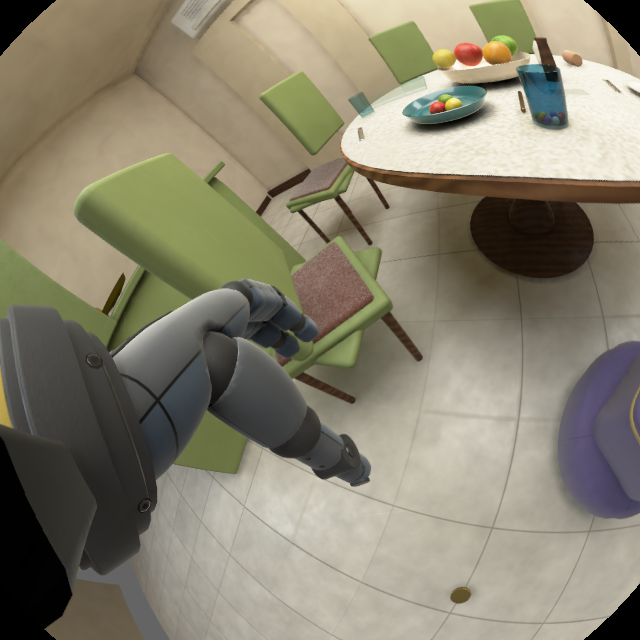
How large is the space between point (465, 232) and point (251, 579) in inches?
89.90

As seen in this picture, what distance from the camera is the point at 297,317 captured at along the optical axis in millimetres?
162

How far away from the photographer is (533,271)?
80.1cm

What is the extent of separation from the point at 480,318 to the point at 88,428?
1.137 m

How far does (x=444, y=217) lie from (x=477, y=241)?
1.028ft

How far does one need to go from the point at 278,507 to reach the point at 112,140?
3.689 meters

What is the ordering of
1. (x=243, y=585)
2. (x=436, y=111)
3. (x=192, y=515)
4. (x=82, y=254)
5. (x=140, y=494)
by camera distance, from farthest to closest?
(x=82, y=254) → (x=192, y=515) → (x=243, y=585) → (x=436, y=111) → (x=140, y=494)

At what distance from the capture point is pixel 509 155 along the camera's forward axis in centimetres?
28.8

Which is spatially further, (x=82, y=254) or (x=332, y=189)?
(x=82, y=254)

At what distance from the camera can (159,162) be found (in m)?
0.347

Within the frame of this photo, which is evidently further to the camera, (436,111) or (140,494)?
(436,111)

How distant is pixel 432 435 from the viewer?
816 mm

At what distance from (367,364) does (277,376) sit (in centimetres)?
112.2

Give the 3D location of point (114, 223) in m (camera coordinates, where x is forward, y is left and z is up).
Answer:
(0.200, 0.232, 0.109)

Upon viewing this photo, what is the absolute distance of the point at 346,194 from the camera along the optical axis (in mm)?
2101

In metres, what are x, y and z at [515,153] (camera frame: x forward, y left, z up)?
(0.280, -0.353, 0.301)

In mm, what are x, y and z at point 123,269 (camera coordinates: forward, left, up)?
(1932, 1973, 507)

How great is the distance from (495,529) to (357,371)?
0.931m

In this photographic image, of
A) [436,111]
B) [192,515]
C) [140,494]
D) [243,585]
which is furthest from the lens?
[192,515]

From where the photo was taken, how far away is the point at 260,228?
1.488 meters

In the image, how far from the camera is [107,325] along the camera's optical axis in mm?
774

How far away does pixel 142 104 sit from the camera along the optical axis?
1711 mm

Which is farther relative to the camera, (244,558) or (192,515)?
(192,515)
